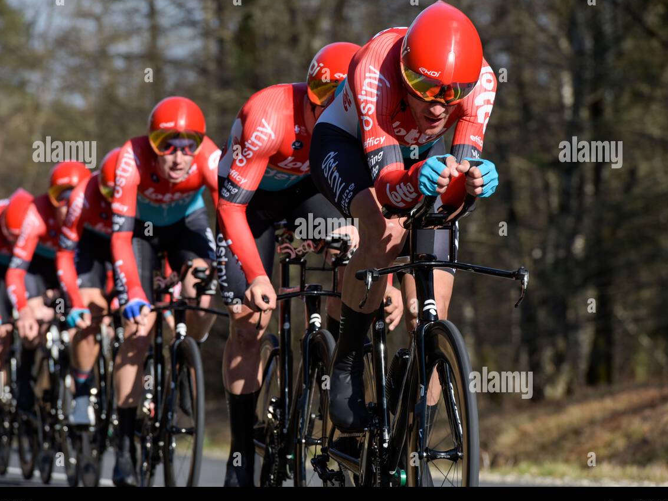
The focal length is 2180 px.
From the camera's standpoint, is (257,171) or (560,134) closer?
(257,171)

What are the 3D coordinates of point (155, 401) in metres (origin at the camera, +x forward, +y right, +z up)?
(13.72, -1.12, -0.95)

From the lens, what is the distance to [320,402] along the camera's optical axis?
1063 centimetres

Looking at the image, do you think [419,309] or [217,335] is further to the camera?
[217,335]

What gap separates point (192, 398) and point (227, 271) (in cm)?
131

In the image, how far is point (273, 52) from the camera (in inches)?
1557

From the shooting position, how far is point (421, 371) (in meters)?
7.95

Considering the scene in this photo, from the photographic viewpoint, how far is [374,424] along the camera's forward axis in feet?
29.4

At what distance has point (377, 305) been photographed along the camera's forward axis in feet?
30.4

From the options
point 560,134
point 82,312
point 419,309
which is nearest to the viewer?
point 419,309

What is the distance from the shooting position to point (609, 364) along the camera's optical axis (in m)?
37.5

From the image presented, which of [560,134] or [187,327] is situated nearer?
[187,327]

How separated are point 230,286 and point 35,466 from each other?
7402 mm

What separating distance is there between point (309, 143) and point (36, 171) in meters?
52.4

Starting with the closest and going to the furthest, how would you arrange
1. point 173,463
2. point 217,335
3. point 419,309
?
1. point 419,309
2. point 173,463
3. point 217,335

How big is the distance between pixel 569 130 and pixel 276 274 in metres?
4.77

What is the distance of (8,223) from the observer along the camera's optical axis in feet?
67.8

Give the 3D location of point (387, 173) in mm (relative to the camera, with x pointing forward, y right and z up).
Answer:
(8158, 201, 288)

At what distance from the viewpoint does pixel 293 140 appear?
37.1 feet

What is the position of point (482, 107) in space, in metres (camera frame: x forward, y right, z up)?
(8.88, 0.60, 0.58)

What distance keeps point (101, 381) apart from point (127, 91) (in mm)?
32600

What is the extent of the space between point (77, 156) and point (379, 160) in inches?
1526

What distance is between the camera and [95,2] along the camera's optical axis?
143 ft
